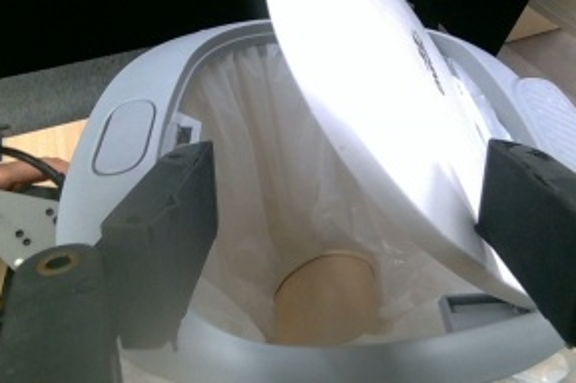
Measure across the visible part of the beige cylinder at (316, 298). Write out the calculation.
Real size ~ 7.3 cm
Edge pixels: (274, 298), (379, 298)
Size in the image = 379 - 274 = 105 px
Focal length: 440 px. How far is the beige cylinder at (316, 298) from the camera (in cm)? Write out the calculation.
Depth = focal length * real size / size in the image = 440 * 7.3 / 105 = 30.6 cm
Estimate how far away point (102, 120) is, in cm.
18.4
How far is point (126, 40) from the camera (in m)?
1.50
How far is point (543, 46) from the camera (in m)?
1.91
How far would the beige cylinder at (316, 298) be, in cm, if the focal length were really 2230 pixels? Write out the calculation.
Depth = focal length * real size / size in the image = 2230 * 7.3 / 105 = 155.0 cm
